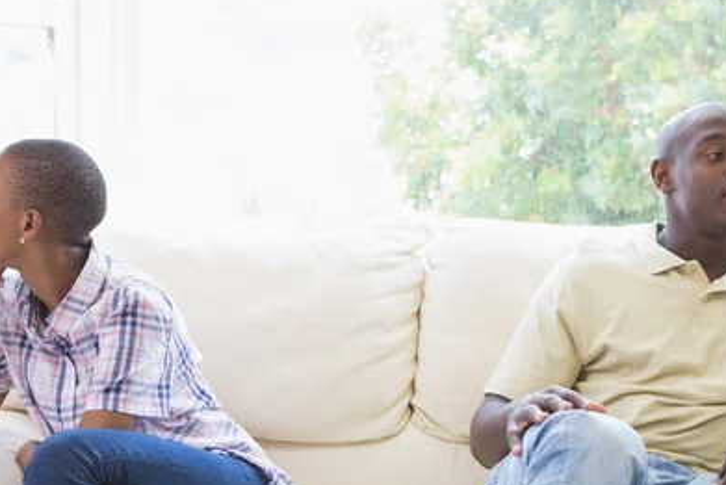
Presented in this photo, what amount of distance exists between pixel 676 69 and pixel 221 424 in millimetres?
1477

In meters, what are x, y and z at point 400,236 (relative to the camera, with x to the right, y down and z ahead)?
(0.07, -0.01, 2.55)

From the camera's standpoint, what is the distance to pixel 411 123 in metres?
3.13

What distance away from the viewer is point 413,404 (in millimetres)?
2436

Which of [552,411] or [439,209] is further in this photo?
[439,209]

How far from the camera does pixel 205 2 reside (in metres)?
3.20

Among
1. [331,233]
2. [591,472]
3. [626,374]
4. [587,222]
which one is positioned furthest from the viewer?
[587,222]

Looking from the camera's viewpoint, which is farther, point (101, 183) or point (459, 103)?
point (459, 103)

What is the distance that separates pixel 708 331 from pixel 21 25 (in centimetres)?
176

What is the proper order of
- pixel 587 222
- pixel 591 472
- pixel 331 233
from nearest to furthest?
pixel 591 472
pixel 331 233
pixel 587 222

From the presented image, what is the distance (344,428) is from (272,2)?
122 cm

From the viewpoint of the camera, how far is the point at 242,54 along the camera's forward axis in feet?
10.5

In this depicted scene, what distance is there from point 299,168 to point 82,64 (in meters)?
0.57

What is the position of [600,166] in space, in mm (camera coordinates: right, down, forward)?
(560, -180, 3045)

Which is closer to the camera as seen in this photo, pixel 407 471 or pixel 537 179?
pixel 407 471

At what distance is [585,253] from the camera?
220cm

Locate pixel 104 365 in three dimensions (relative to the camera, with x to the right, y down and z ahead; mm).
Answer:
(-386, 183, 1951)

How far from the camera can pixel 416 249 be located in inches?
101

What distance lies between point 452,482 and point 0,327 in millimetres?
836

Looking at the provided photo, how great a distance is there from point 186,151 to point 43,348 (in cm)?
120

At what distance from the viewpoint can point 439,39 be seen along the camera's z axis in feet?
10.2

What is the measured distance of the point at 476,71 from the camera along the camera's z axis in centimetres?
310

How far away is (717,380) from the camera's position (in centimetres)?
205
